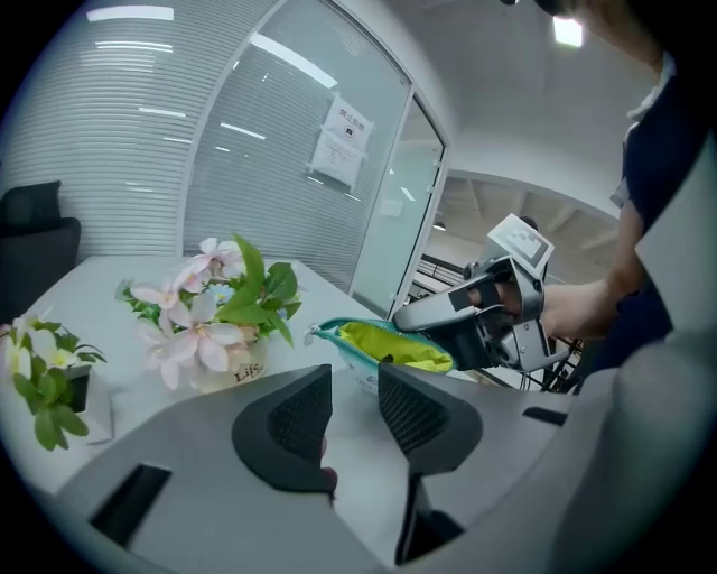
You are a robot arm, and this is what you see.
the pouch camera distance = 17.3 cm
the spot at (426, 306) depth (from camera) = 15.0 cm
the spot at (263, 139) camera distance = 55.8 cm
